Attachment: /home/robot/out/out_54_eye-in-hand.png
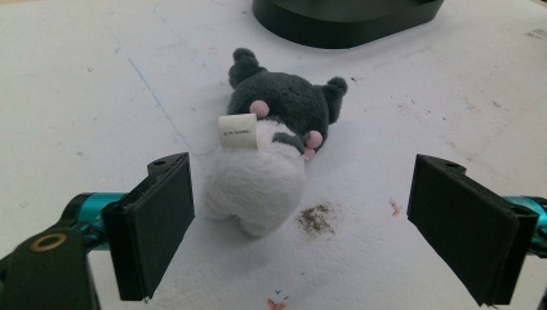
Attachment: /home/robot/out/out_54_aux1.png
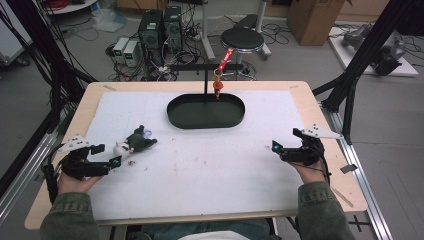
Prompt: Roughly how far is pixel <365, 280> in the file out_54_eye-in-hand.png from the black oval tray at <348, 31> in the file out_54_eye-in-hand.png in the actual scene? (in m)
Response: About 0.240 meters.

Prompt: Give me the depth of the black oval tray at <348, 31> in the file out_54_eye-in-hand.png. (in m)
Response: About 0.288 meters.

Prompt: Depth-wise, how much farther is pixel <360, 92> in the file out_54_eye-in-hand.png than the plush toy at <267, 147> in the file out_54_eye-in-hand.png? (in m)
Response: About 0.128 meters.

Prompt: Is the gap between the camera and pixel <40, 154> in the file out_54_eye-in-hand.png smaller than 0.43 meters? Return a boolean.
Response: True

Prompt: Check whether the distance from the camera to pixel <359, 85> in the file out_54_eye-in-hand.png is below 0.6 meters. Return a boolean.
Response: True

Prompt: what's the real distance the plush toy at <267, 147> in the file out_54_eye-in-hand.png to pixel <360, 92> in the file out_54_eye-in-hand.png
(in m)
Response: About 0.162 meters.

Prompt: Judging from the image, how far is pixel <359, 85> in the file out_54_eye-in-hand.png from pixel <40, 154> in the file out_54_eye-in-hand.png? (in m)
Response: About 0.254 meters.

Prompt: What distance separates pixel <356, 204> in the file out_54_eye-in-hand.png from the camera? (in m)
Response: About 0.183 meters.

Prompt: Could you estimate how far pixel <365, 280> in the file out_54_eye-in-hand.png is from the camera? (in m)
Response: About 0.153 meters.

